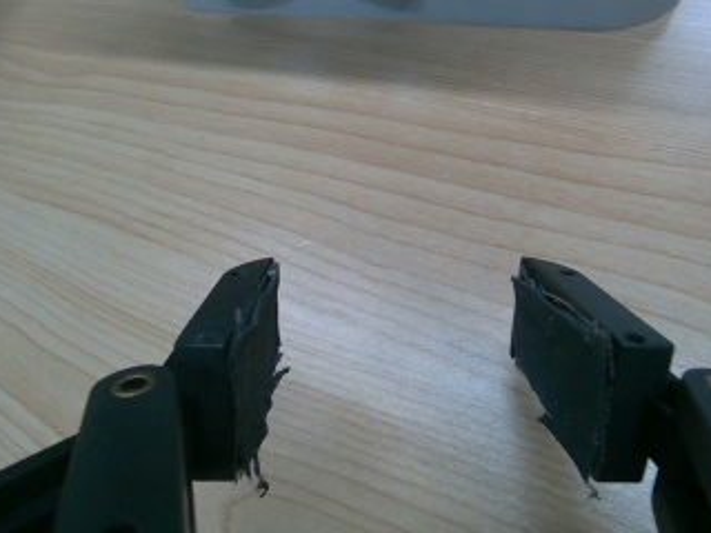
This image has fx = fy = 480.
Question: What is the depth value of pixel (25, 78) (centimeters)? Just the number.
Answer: 26.4

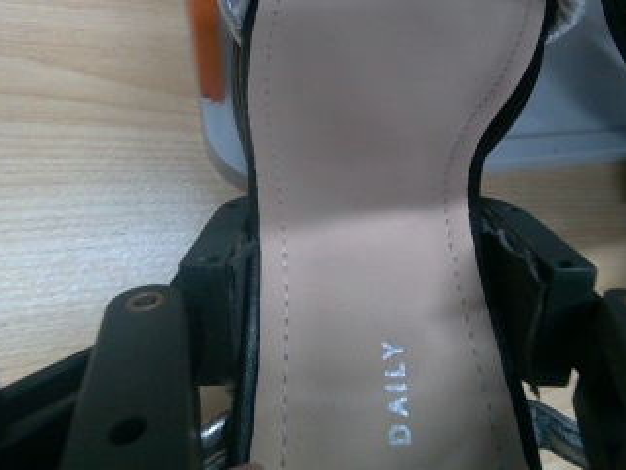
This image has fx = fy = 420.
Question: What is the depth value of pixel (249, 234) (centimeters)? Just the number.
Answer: 9.1

